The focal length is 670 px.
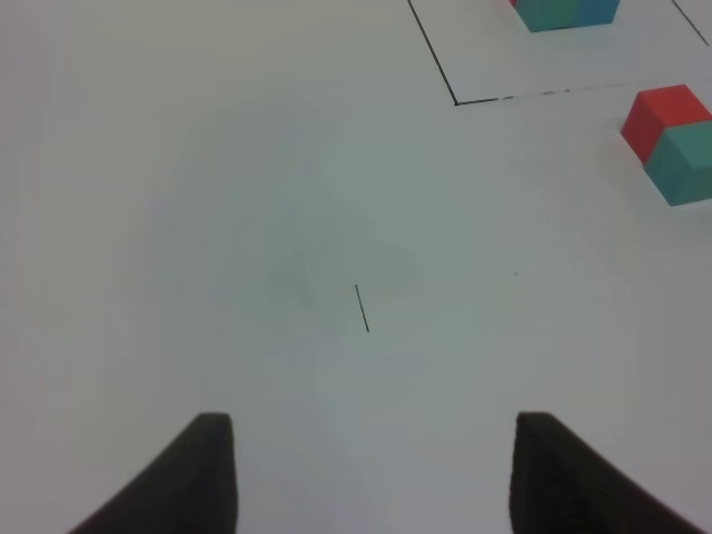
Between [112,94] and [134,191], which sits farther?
[112,94]

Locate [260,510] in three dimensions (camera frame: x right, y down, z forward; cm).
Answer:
(-4.7, 12.5, 34.5)

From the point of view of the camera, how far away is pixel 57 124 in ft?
1.693

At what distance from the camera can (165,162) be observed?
1.617ft

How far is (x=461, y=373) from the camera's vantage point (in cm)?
39.3

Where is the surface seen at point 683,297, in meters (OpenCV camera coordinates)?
(0.205, 0.021, 0.426)

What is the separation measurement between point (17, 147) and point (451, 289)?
13.10 inches

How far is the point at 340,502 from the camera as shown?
0.348 meters

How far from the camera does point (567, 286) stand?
16.93 inches

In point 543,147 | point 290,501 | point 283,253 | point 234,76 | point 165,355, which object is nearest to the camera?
point 290,501

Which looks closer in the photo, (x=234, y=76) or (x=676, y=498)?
(x=676, y=498)

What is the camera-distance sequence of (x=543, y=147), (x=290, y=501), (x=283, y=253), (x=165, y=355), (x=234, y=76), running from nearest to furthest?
1. (x=290, y=501)
2. (x=165, y=355)
3. (x=283, y=253)
4. (x=543, y=147)
5. (x=234, y=76)

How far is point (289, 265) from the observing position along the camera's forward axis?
0.438 meters

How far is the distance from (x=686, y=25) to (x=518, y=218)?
0.285m

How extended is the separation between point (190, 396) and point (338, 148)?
0.217m

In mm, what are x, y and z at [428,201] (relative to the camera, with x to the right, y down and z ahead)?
(52, -43, 472)

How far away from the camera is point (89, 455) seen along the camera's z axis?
36.2 centimetres

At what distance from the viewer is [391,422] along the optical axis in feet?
1.229

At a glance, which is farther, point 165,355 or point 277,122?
point 277,122

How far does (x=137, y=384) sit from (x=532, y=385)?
0.225 metres

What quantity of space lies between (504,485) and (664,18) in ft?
1.509

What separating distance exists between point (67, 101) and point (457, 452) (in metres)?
0.397

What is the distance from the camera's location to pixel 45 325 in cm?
41.0
